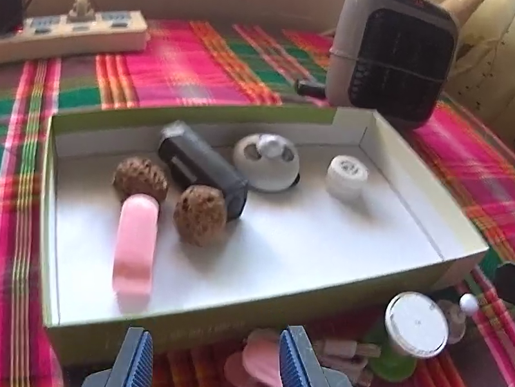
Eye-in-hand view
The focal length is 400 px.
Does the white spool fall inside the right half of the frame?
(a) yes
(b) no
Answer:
a
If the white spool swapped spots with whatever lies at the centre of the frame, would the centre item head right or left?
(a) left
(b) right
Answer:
b
